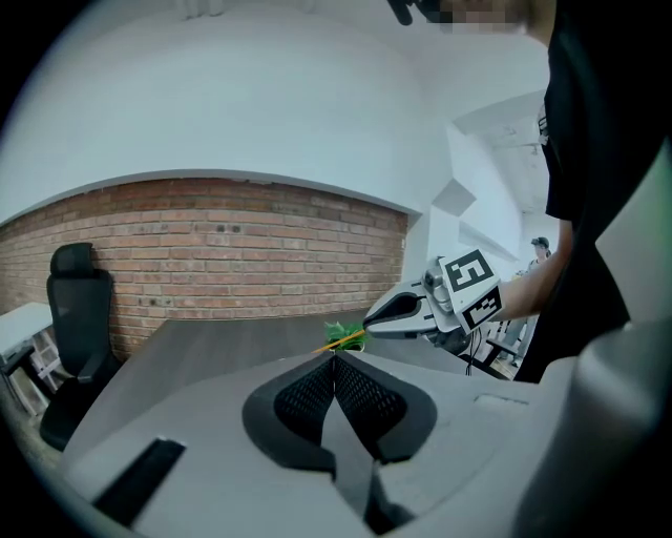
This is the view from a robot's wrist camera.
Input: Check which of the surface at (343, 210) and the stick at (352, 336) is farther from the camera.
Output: surface at (343, 210)
